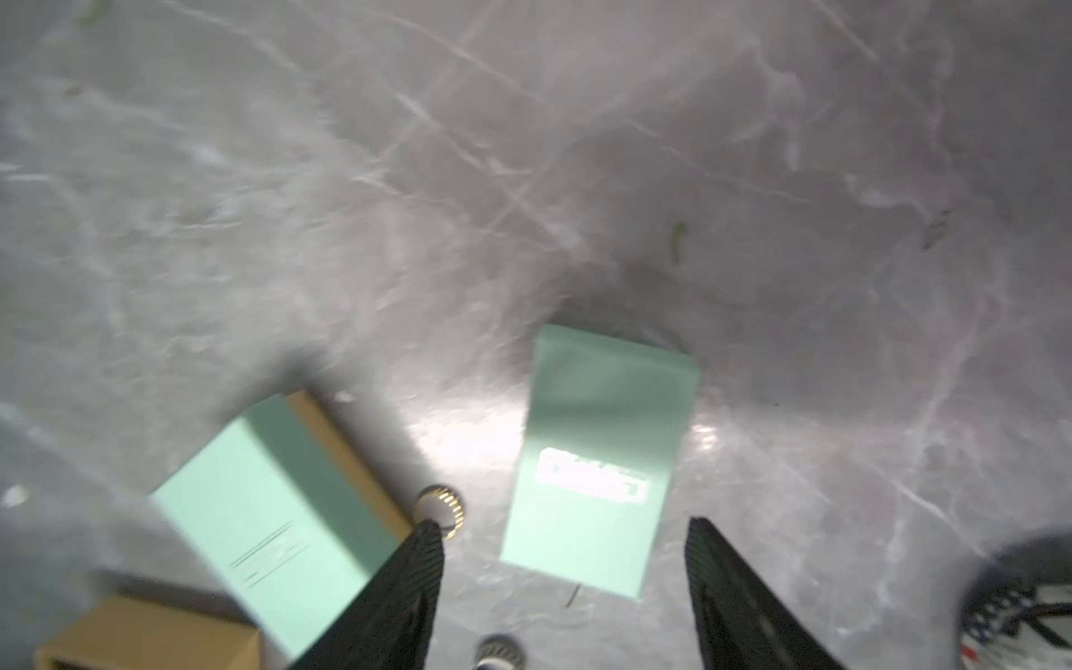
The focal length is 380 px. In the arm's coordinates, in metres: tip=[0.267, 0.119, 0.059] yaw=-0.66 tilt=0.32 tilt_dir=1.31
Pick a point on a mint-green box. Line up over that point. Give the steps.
Mint-green box: at (601, 462)
Where the gripper would land: (565, 473)
Error right in the image ≈ 0.012 m
Error up in the image ≈ 0.004 m
Image right, in the arm's axes = (cos(yaw), sin(yaw)) = (cos(-0.66), sin(-0.66)) = (0.790, -0.613)
Image up, in the arm's axes = (-sin(yaw), cos(yaw)) = (0.613, 0.790)
Move = error right * image right + error up * image up = 0.012 * (0.790, -0.613) + 0.004 * (0.613, 0.790) = (0.012, -0.004) m
Goal = tip + move = (0.267, 0.119) + (0.012, -0.004) = (0.279, 0.115) m
Distance to move = sqrt(0.012^2 + (-0.004)^2) = 0.013 m
Lined up already (within 0.02 m)? 0.013 < 0.02, so yes
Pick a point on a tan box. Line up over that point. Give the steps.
Tan box: at (132, 633)
Where the gripper would land: (565, 473)
Error right in the image ≈ -0.191 m
Error up in the image ≈ -0.086 m
Image right, in the arm's axes = (cos(yaw), sin(yaw)) = (cos(-0.66), sin(-0.66)) = (0.790, -0.613)
Image up, in the arm's axes = (-sin(yaw), cos(yaw)) = (0.613, 0.790)
Move = error right * image right + error up * image up = -0.191 * (0.790, -0.613) + (-0.086) * (0.613, 0.790) = (-0.204, 0.049) m
Goal = tip + move = (0.267, 0.119) + (-0.204, 0.049) = (0.063, 0.168) m
Distance to move = sqrt((-0.204)^2 + 0.049^2) = 0.210 m
Lined up already (within 0.02 m)? 0.210 >= 0.02, so no
